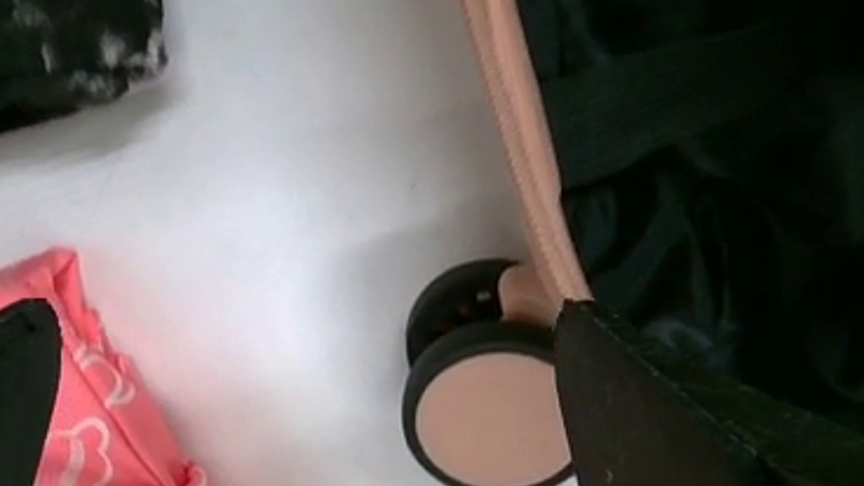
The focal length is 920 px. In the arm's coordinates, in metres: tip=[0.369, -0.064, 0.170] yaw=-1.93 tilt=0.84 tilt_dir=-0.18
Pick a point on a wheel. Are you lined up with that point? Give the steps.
Wheel: pixel (491, 402)
Going straight down, the gripper lands at: (413, 234)
Gap right in the image: about 0.026 m
Gap up in the image: about -0.041 m
Image right, in the arm's axes = (cos(yaw), sin(yaw)) = (cos(-1.93), sin(-1.93)) = (-0.352, -0.936)
Image up, in the arm's axes = (-sin(yaw), cos(yaw)) = (0.936, -0.352)
Move = gap right * image right + gap up * image up = 0.026 * (-0.352, -0.936) + (-0.041) * (0.936, -0.352) = (-0.048, -0.010) m
Target = tip + move = (0.369, -0.064) + (-0.048, -0.010) = (0.321, -0.074) m
Length of the move = sqrt((-0.048)^2 + (-0.010)^2) = 0.049 m
Lined up (within 0.02 m)? 0.049 >= 0.02, so no
